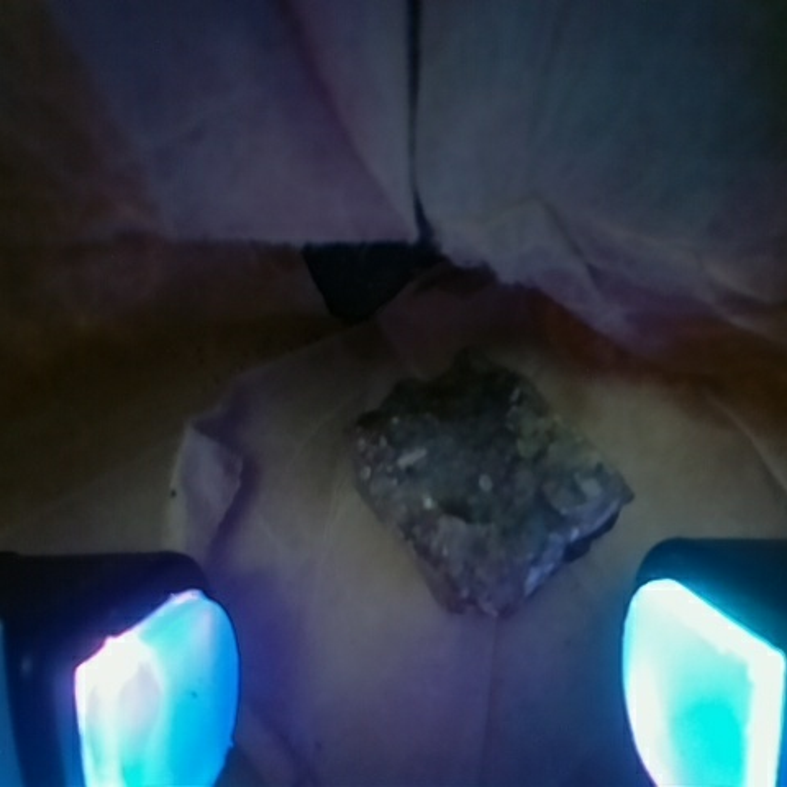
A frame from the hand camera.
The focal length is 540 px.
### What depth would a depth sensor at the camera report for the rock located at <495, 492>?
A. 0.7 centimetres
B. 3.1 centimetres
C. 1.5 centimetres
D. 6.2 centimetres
D

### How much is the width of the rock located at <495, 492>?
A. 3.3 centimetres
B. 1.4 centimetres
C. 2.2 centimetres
A

